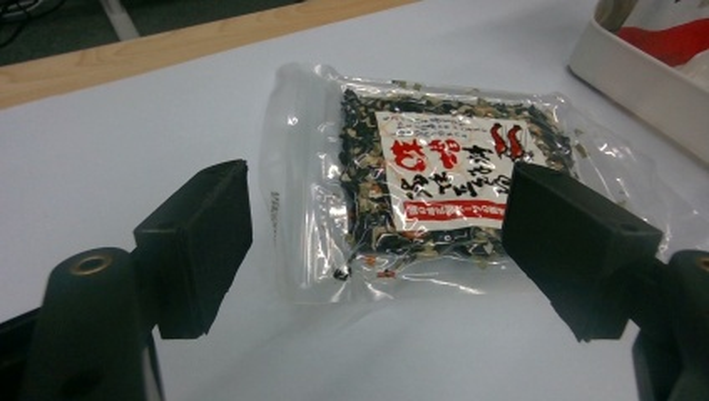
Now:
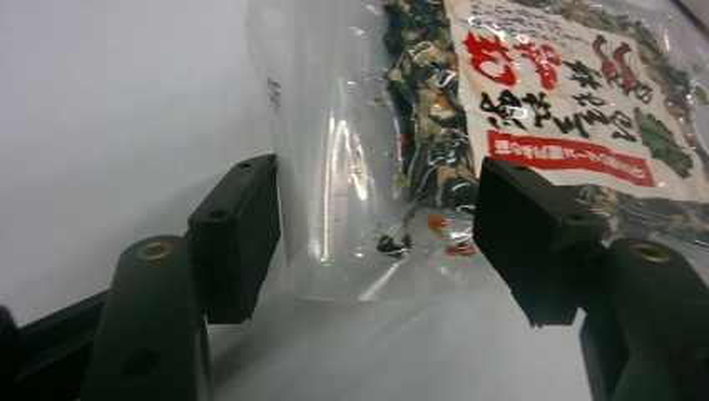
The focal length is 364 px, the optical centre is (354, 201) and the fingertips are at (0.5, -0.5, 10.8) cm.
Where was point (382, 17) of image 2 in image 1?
[337, 142]
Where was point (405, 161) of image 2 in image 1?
[350, 227]
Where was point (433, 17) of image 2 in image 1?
[371, 136]
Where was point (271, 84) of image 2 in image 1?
[273, 194]
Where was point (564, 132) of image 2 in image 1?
[458, 195]
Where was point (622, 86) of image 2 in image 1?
[510, 156]
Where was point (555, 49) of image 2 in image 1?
[457, 140]
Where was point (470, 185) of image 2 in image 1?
[393, 236]
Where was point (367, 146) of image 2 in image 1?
[328, 221]
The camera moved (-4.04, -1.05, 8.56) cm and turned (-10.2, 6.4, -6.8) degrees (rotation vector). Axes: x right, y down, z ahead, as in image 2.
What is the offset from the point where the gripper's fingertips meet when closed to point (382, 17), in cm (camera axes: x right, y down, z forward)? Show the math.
Match in image 1: (337, 142)
Lens distortion: small
With the camera's turn undone = (337, 142) rotated by (10.2, -6.4, 6.8) degrees = (306, 68)
Parallax in x = 306 − 382 = -76 px
Pixels from centre = 306 − 354 = -48 px
Depth = (focal length × move right − pixels from centre × move ahead) ÷ parallax = (364 × (-4.04) − (-48) × 8.56) ÷ (-76) = (-1470.56 − (-410.88)) ÷ (-76) = -1059.68 ÷ (-76) = 13.9 cm
Right of the camera = (x − centre x) × depth ÷ focal length = (382 − 354) × 13.9 ÷ 364 = 1.1 cm
Down from the camera = (y − centre y) × depth ÷ focal length = (17 − 201) × 13.9 ÷ 364 = -7.0 cm
Offset = (right, down, depth) − fingertips = (1.1, -7.0, 13.9) − (0.5, -0.5, 10.8) = (0.6, -6.5, 3.1) cm
Would closing now pinch that exact spot? no
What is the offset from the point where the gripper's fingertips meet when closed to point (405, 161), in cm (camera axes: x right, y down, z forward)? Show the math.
Match in image 1: (350, 227)
Lens distortion: small
With the camera's turn undone = (350, 227) rotated by (10.2, -6.4, 6.8) degrees = (310, 159)
Parallax in x = 310 − 405 = -95 px
Pixels from centre = 310 − 354 = -44 px
Depth = (focal length × move right − pixels from centre × move ahead) ÷ parallax = (364 × (-4.04) − (-44) × 8.56) ÷ (-95) = (-1470.56 − (-376.64)) ÷ (-95) = -1093.92 ÷ (-95) = 11.5 cm
Right of the camera = (x − centre x) × depth ÷ focal length = (405 − 354) × 11.5 ÷ 364 = 1.6 cm
Down from the camera = (y − centre y) × depth ÷ focal length = (161 − 201) × 11.5 ÷ 364 = -1.3 cm
Offset = (right, down, depth) − fingertips = (1.6, -1.3, 11.5) − (0.5, -0.5, 10.8) = (1.1, -0.8, 0.7) cm
Would closing now pinch that exact spot? maybe
